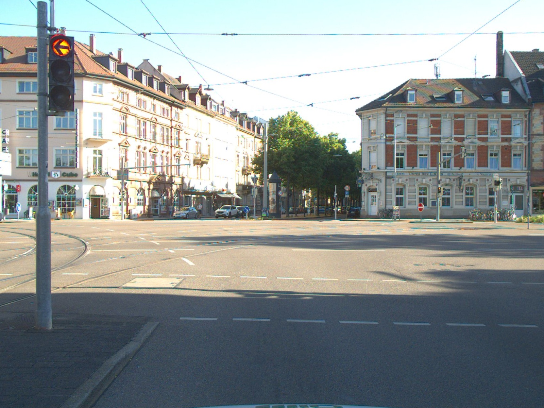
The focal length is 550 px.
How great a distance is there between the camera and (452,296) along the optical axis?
9.07 m

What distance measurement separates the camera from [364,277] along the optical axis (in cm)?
1092

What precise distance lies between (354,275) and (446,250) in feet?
22.3

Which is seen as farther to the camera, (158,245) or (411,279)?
(158,245)

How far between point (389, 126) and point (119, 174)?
2902 cm

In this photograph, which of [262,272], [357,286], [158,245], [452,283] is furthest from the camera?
[158,245]

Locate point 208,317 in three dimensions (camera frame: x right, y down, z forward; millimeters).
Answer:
(-840, 1421, 7254)

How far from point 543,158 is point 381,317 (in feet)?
190

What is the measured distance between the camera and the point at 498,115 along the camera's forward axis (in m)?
58.2

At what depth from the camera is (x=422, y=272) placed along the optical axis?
471 inches

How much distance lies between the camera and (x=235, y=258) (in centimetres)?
1394

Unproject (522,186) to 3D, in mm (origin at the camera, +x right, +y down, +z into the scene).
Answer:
(26583, -1766, 58449)

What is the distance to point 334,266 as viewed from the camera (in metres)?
12.9

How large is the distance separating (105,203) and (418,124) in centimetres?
3420

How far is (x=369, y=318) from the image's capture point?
7259 mm

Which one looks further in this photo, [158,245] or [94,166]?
[94,166]

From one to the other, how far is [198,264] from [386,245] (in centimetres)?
805

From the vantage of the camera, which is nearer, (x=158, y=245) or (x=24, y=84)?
(x=158, y=245)

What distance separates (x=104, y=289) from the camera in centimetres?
880

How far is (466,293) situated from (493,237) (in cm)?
1445

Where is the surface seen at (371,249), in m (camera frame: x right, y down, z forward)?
(3.13, 1.36, 17.39)

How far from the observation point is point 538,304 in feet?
28.0

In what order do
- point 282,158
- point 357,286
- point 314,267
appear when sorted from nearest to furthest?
1. point 357,286
2. point 314,267
3. point 282,158
